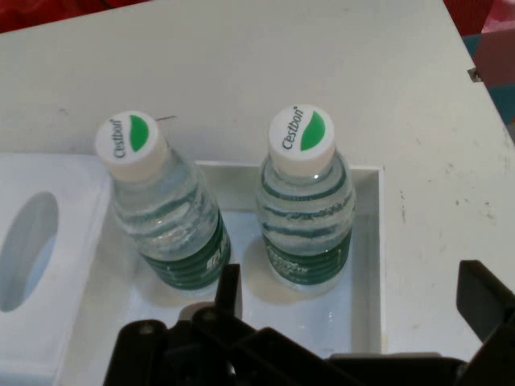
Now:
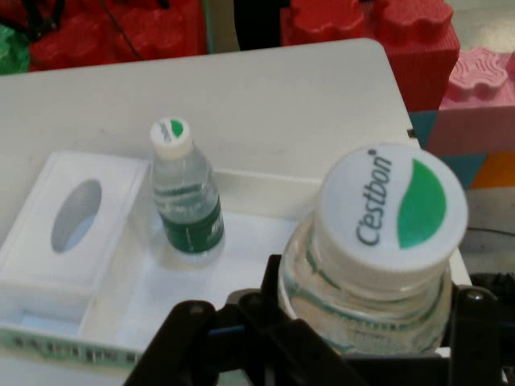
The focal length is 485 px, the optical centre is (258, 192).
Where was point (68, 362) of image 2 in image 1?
out of view
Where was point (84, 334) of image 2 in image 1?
out of view
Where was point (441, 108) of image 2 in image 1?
[484, 31]
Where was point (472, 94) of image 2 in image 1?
out of view
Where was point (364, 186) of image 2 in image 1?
moved
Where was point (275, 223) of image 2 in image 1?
hidden
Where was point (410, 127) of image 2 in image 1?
[472, 66]
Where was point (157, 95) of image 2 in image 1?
[128, 55]
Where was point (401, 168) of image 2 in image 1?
moved
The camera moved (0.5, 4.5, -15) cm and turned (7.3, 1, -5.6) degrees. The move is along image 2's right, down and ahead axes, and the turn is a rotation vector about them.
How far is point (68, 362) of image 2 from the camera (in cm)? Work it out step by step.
Match in image 1: out of view, so can't triangulate
Estimated depth ~ 48.1 cm
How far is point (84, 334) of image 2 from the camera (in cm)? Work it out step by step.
Match in image 1: out of view, so can't triangulate
Estimated depth ~ 42.1 cm
